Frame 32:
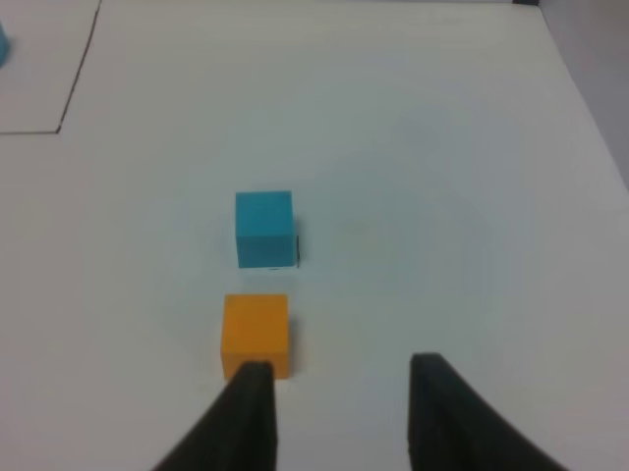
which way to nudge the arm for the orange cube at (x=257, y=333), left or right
left
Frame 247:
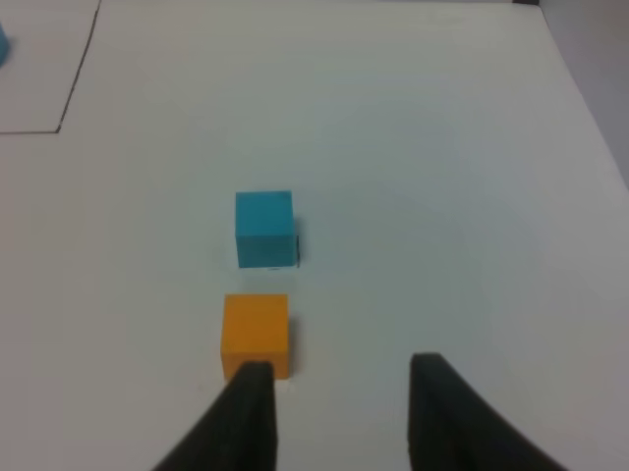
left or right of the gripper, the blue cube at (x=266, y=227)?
left
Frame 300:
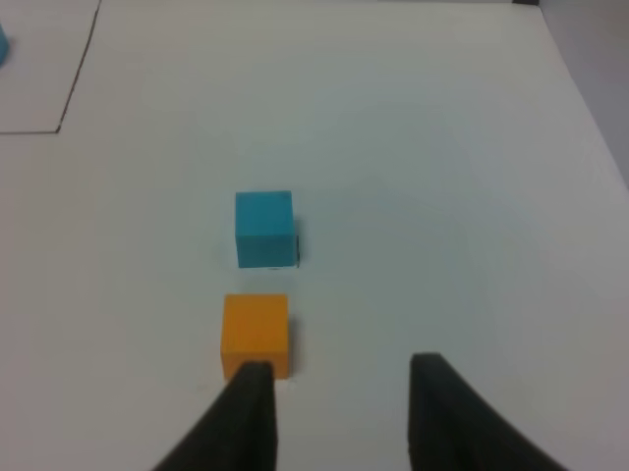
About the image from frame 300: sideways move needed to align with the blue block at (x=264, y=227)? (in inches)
1.4 to the left
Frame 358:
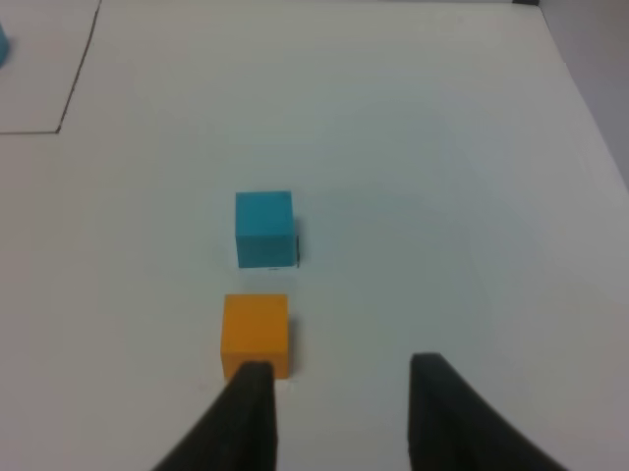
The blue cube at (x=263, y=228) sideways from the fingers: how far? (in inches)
1.4 to the left
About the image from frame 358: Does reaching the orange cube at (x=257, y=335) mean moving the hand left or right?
left
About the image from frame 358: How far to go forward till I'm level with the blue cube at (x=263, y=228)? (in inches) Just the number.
10.8
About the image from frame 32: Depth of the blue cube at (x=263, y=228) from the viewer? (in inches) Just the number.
15.8
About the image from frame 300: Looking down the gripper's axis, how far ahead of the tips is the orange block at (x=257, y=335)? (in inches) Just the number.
8.1
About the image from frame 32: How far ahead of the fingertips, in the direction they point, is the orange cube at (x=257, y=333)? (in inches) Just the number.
8.2
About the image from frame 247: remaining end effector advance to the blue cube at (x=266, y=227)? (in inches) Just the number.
10.9
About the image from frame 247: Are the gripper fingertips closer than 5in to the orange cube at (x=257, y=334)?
No
